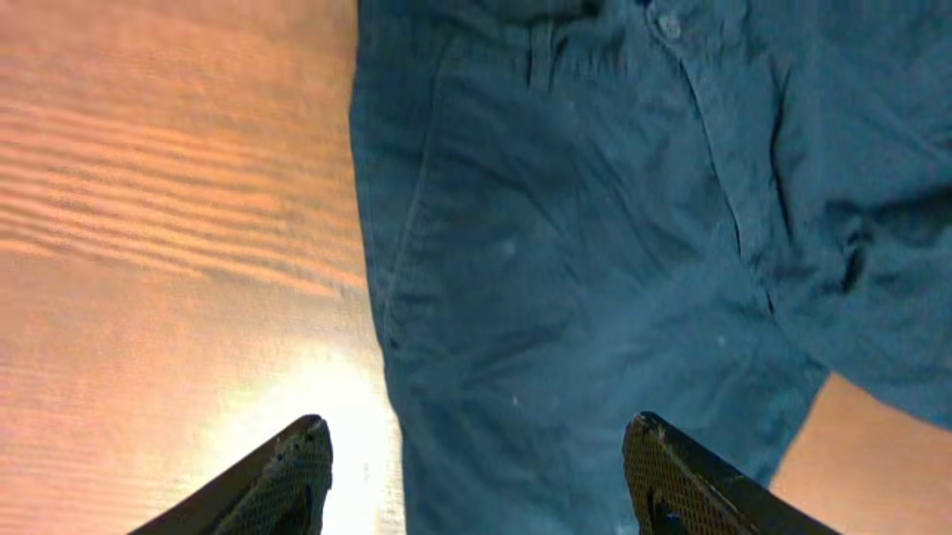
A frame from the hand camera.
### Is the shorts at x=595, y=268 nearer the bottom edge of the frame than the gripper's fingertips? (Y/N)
N

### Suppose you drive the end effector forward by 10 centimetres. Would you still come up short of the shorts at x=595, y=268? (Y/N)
Y

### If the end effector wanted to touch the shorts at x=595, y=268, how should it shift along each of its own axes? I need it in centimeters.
right by 7.6 centimetres, down by 6.7 centimetres, forward by 21.4 centimetres

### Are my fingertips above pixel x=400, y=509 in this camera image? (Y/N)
Y

